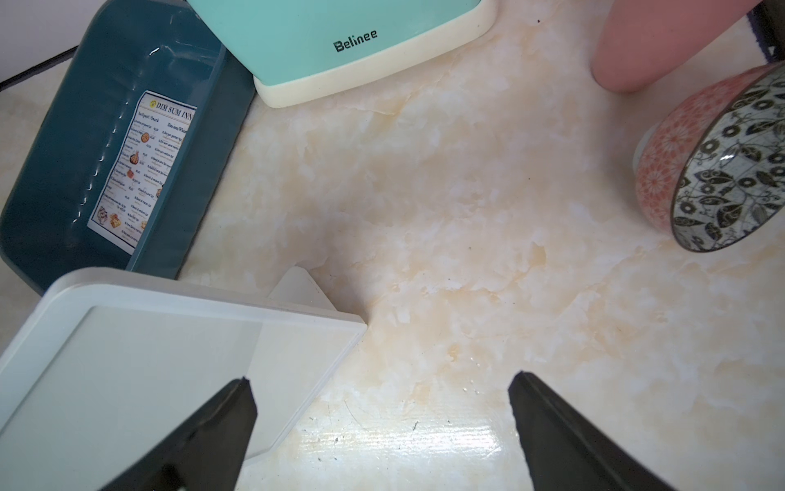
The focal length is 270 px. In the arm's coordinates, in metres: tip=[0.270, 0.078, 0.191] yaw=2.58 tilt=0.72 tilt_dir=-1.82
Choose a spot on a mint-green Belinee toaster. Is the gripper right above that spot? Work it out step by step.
Mint-green Belinee toaster: pixel (340, 39)
Where the gripper would land: (434, 334)
Gap right in the picture ≈ -0.074 m
Gap up in the picture ≈ 0.263 m
Picture right, in the arm's axes = (cos(yaw), sin(yaw)) = (cos(2.58), sin(2.58)) = (-0.846, 0.533)
Picture up, in the arm's axes = (-sin(yaw), cos(yaw)) = (-0.533, -0.846)
Move = gap right × picture right + gap up × picture up = -0.074 × (-0.846, 0.533) + 0.263 × (-0.533, -0.846) = (-0.078, -0.262) m
Goal = tip + move = (0.270, 0.078) + (-0.078, -0.262) = (0.192, -0.184) m
Distance to move = √((-0.078)² + (-0.262)²) = 0.273 m
Lined up (within 0.02 m)? 0.273 ≥ 0.02, so no
